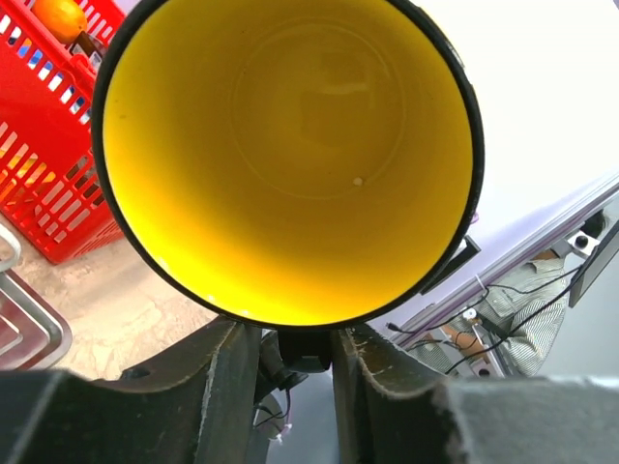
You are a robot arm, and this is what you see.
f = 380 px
The white mug at <7, 236>: still ahead of the fingertips after they advance 31 cm in the direction they face? (yes/no)
No

Q: lateral offset of the glazed yellow mug at <288, 145> from the end effector's fingertips. Give it in cm. Leave out the unit. Positive means left.
0.2

Along the gripper's pointing direction, how far is the fingertip plane from the glazed yellow mug at <288, 145>? Give it in cm. Leave out the unit.
4.0

Which way is the white mug at <7, 236>, left or right of the gripper jaws?
left

